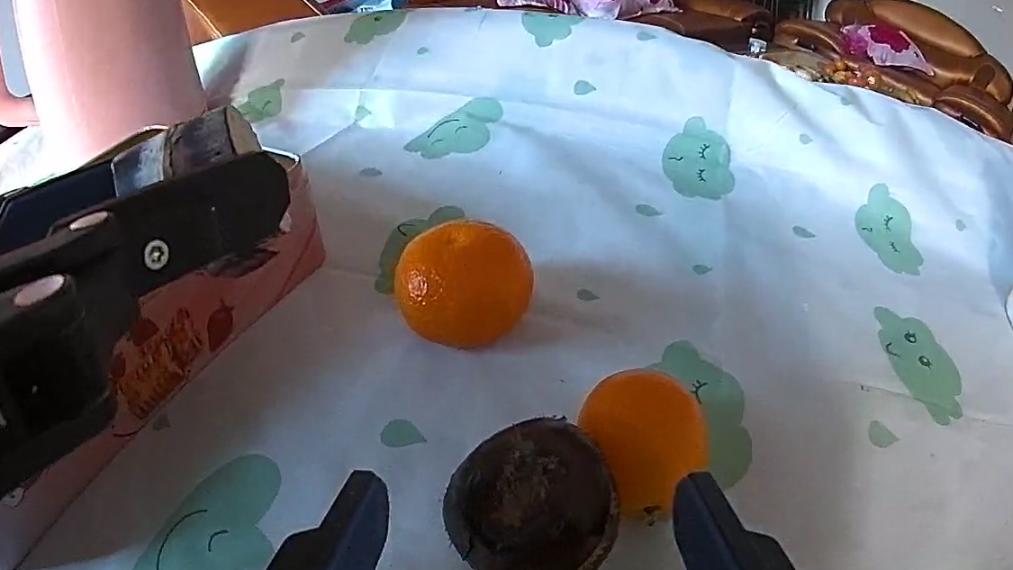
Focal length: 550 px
Which way does the larger orange at 462,280 need to move relative to the camera to reach the dark brown round fruit at 531,509, farther or closer? Answer: closer
So in this shot, is the small orange at 644,437 right or left of the larger orange at 462,280? Answer: right
Is a finger opening of 10 cm wide enough for the larger orange at 462,280? Reply YES or NO. Answer: YES
